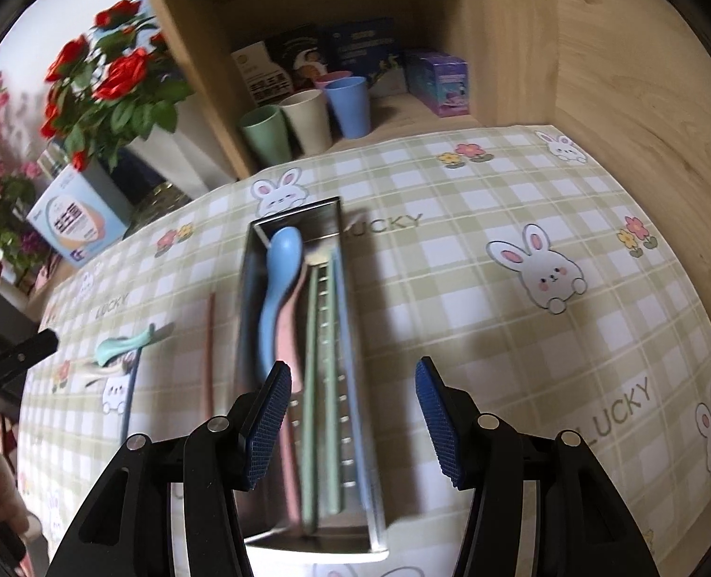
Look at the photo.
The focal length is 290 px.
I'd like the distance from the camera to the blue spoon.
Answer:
25.9 cm
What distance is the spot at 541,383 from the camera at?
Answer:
17.3 cm
